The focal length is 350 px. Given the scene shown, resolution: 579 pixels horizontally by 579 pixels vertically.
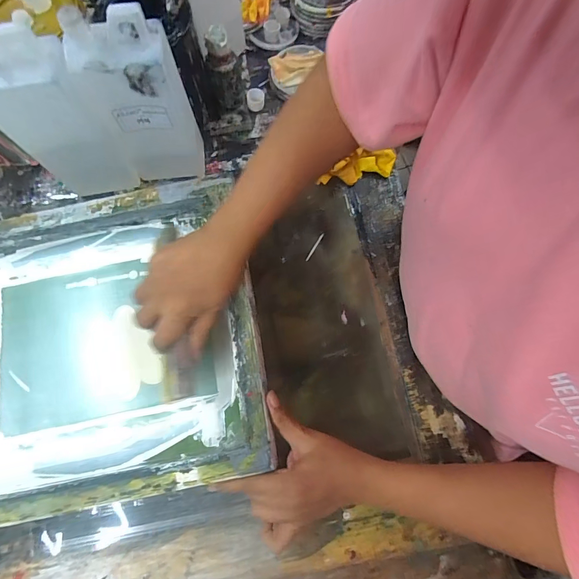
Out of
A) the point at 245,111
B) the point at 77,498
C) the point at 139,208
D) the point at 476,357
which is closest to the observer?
the point at 476,357

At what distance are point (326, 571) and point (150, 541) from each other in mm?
197

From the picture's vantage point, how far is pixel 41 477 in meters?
0.397

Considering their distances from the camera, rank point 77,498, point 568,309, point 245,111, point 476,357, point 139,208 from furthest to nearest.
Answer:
point 245,111 → point 139,208 → point 77,498 → point 476,357 → point 568,309

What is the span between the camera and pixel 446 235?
303 mm

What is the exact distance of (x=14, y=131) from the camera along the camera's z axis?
37.9 cm

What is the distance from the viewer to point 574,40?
0.182m

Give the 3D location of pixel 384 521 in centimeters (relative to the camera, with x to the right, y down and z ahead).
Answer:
(10.8, 26.3, 39.8)

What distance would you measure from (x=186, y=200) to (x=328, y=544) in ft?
1.443

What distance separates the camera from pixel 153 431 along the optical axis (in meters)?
0.408

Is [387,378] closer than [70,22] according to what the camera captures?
No

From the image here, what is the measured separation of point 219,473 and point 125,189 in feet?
1.351

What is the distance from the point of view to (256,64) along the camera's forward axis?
585 millimetres

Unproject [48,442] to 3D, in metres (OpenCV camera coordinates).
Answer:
(-0.281, 0.178, 0.411)

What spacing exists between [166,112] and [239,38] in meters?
0.273

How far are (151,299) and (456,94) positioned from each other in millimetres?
314

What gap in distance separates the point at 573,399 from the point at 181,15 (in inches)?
20.39

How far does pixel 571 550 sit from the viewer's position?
0.300m

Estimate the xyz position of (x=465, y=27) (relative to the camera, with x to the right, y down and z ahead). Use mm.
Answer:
(113, -168, 226)

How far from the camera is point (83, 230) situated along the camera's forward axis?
0.461 metres

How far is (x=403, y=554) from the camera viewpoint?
0.388m

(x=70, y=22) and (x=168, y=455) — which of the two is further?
(x=168, y=455)

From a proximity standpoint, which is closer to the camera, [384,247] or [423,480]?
[423,480]
